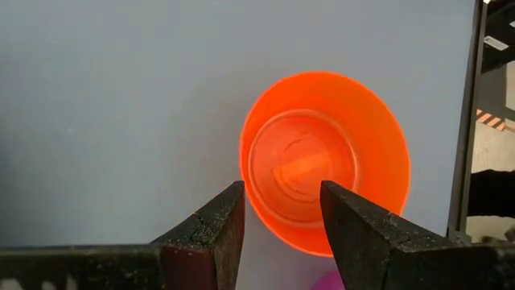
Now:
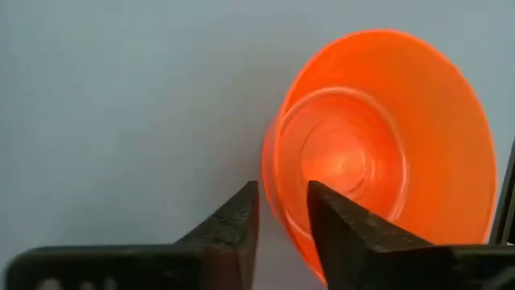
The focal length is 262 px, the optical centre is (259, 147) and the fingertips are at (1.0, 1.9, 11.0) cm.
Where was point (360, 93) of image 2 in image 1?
[314, 114]
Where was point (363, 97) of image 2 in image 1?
[317, 115]
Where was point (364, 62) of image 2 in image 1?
[310, 94]
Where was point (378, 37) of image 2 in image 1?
[312, 76]
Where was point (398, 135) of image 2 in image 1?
[349, 141]
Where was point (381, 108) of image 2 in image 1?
[332, 122]
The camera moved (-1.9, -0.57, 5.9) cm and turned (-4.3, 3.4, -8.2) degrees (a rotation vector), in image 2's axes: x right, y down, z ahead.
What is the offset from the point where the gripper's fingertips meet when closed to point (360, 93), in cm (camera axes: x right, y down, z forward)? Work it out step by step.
Same point in image 1: (314, 114)
Lens distortion: small
Without the rotation = (314, 114) rotated by (4.3, -3.4, 8.2) degrees = (304, 101)
Parallax in x = 304 - 360 = -56 px
Pixels from centre = 304 - 259 = 45 px
Depth = (focal length × move right - pixels from centre × move ahead) / parallax = (262 × (-1.9) - 45 × 5.9) / (-56) = (-497.8 - 265.5) / (-56) = -763.3 / (-56) = 13.6 cm
Right of the camera = (x - centre x) × depth / focal length = (360 - 259) × 13.6 / 262 = 5.2 cm
Down from the camera = (y - centre y) × depth / focal length = (93 - 147) × 13.6 / 262 = -2.8 cm
From the fingertips = (right, down, depth) - fingertips = (5.2, -2.8, 13.6) - (1.0, 1.9, 11.0) = (4.2, -4.7, 2.6) cm
Between the fingers? no
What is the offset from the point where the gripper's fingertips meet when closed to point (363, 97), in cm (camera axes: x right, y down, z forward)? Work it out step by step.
Same point in image 1: (317, 115)
Lens distortion: small
Without the rotation = (317, 115) rotated by (4.3, -3.4, 8.2) degrees = (307, 103)
Parallax in x = 307 - 363 = -56 px
Pixels from centre = 307 - 259 = 48 px
Depth = (focal length × move right - pixels from centre × move ahead) / parallax = (262 × (-1.9) - 48 × 5.9) / (-56) = (-497.8 - 283.2) / (-56) = -781 / (-56) = 13.9 cm
Right of the camera = (x - centre x) × depth / focal length = (363 - 259) × 13.9 / 262 = 5.5 cm
Down from the camera = (y - centre y) × depth / focal length = (97 - 147) × 13.9 / 262 = -2.7 cm
From the fingertips = (right, down, depth) - fingertips = (5.5, -2.7, 13.9) - (1.0, 1.9, 11.0) = (4.5, -4.6, 2.9) cm
Between the fingers? no
